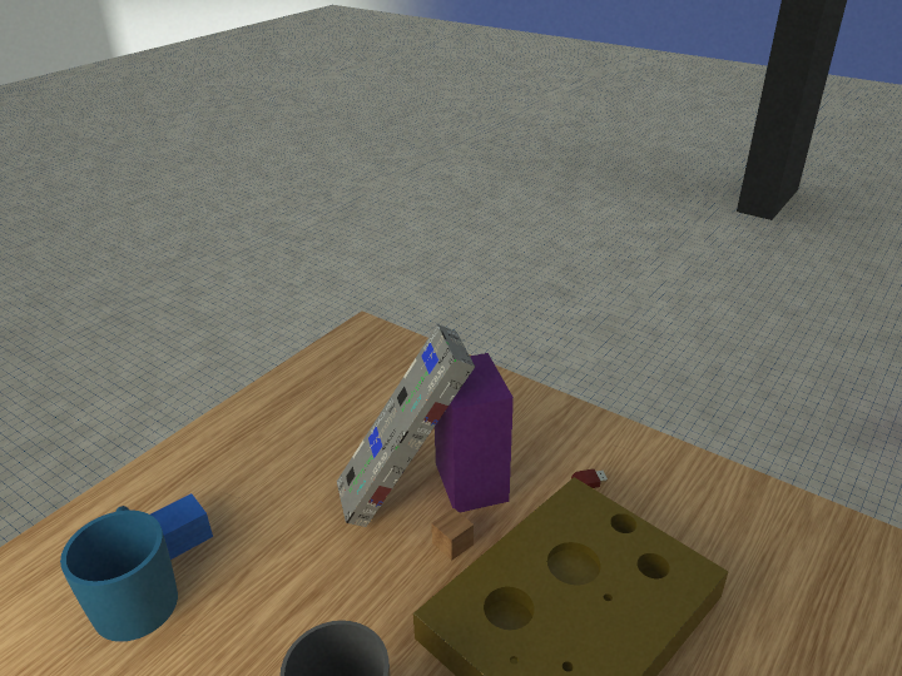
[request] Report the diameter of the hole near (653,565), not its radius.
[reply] ~28 mm.
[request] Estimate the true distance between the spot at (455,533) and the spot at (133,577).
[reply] ~275 mm.
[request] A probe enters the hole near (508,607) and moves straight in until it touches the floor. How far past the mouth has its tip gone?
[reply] ~18 mm.
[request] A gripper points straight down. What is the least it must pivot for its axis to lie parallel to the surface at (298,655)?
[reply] ~1°.
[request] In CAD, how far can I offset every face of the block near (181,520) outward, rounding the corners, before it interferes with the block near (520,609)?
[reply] ~231 mm.
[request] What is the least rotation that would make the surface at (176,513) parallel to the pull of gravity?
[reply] ~90°.
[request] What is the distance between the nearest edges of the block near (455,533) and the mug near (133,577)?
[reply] ~233 mm.
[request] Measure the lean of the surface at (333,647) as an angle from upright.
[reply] ~0°.
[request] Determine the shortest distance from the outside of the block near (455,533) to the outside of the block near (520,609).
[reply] ~33 mm.
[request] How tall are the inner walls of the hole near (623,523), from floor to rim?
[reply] ~21 mm.
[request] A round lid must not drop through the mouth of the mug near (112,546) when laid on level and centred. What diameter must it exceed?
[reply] ~71 mm.
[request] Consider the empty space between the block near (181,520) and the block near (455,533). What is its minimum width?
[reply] ~214 mm.
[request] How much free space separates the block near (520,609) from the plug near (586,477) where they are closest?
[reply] ~18 mm.
